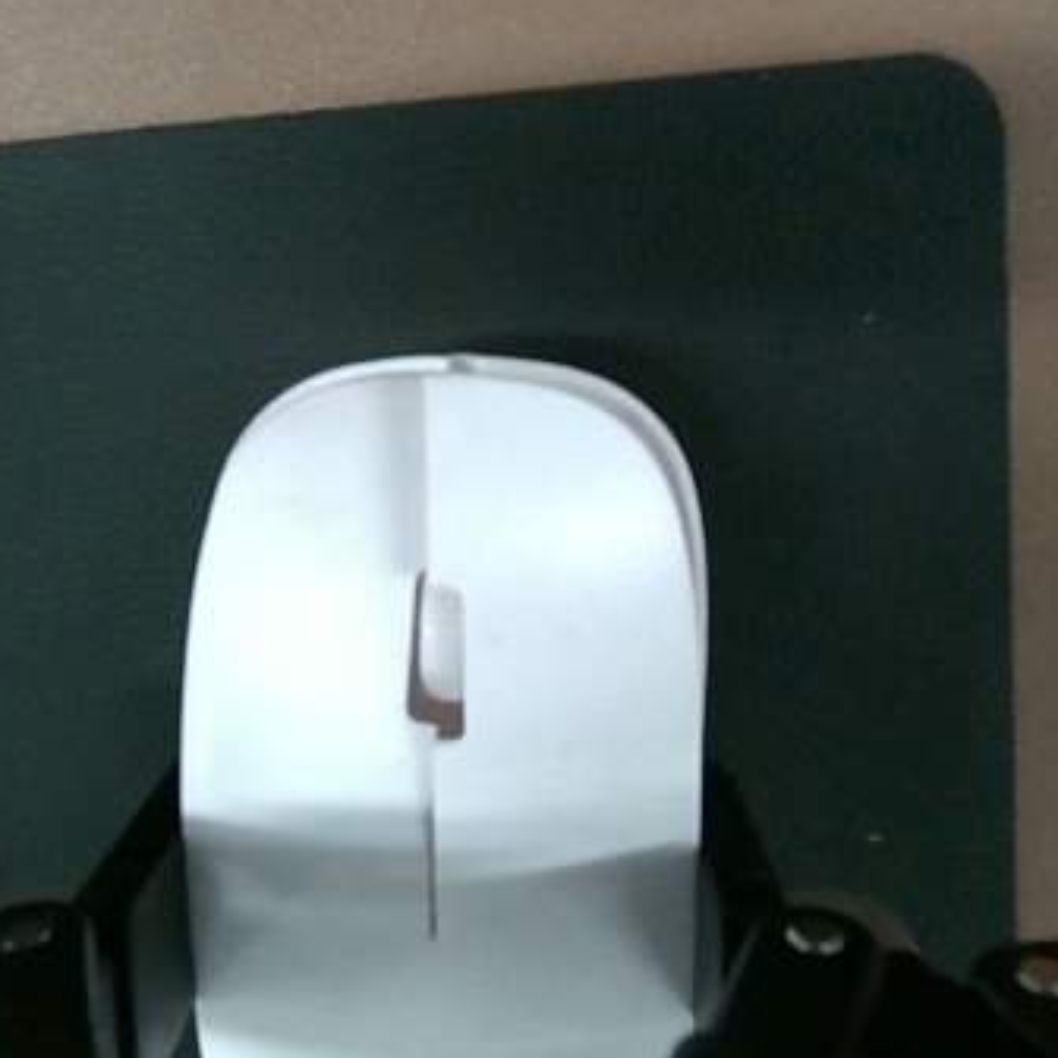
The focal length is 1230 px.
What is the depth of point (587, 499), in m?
0.130
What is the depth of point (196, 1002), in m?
0.137
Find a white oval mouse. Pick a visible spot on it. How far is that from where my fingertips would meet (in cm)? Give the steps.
Where the fingertips would meet: at (449, 862), depth ≈ 16.4 cm
White oval mouse: at (442, 688), depth ≈ 13.1 cm
Ahead = object depth − fingertip depth = 13.1 − 16.4 = -3.3 cm
Right of the fingertips ≈ 0.1 cm
Down from the fingertips ≈ -3.1 cm
Total distance = √(ahead² + right² + down²) = √((-3.3)² + 0.1² + (-3.1)²) = 4.5 cm
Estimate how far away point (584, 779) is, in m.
0.131
